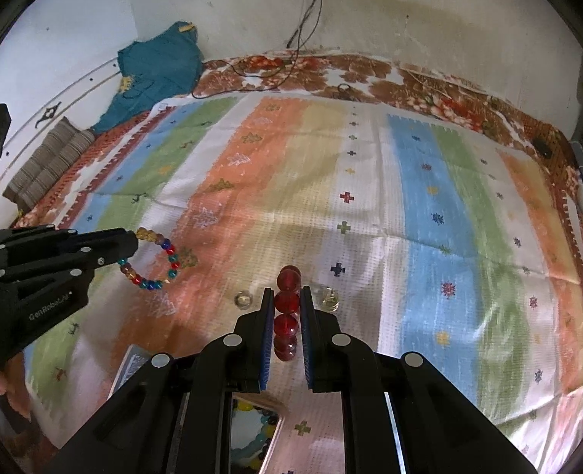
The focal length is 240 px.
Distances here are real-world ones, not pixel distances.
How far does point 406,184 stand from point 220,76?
73.2 centimetres

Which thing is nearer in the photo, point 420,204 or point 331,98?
point 420,204

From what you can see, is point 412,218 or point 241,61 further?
point 241,61

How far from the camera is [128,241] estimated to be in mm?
137

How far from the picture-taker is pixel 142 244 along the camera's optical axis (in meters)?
0.291

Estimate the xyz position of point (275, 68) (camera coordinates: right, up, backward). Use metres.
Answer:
(-0.054, 0.589, -0.664)

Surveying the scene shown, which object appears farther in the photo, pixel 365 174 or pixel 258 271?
pixel 365 174

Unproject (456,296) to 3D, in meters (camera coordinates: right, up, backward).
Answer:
(0.200, -0.071, -0.225)

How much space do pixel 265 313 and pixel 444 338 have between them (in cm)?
22.5

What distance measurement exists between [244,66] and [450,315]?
0.946 meters

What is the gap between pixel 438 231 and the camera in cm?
28.1

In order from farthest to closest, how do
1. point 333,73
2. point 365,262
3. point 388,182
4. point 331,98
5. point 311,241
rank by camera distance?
point 333,73 > point 331,98 > point 388,182 > point 311,241 > point 365,262

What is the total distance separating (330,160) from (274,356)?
0.307 m

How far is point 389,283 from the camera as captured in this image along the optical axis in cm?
24.3

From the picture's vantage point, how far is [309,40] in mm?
647

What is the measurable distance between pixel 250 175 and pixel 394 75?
2.049 ft

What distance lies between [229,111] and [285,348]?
0.553 metres

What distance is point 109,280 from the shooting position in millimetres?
253

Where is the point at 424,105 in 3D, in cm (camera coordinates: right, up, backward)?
(38.7, 38.4, -52.5)

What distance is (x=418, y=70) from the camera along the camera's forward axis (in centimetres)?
57.5

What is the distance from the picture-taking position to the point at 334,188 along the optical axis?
0.331 m

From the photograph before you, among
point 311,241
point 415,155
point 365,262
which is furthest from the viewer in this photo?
point 415,155

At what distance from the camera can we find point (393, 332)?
21.1cm
